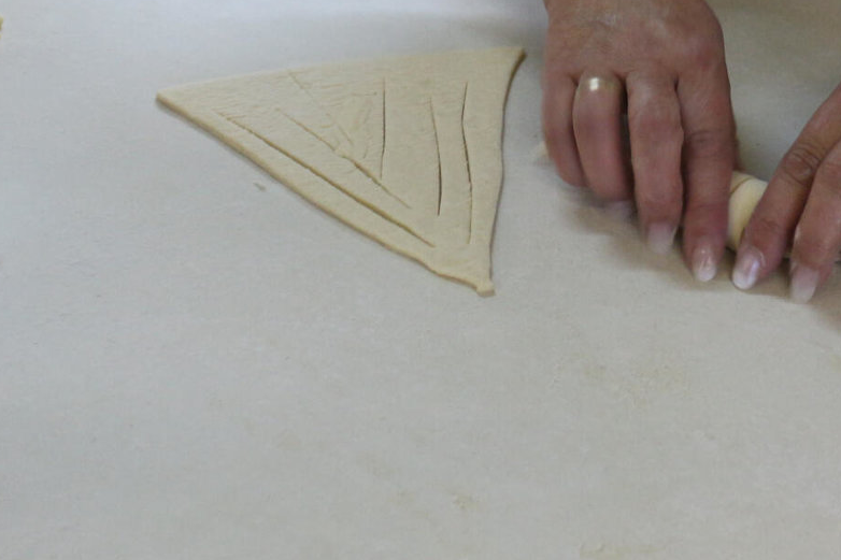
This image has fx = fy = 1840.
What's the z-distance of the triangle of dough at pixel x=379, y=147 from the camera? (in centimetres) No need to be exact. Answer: I'd estimate 90 cm.
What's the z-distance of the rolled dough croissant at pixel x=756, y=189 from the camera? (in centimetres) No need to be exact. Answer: I'd estimate 86 cm.
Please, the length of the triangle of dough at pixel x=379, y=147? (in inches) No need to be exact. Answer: around 7 in
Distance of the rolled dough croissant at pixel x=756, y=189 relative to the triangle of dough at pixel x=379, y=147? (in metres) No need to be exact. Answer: About 0.18 m apart.
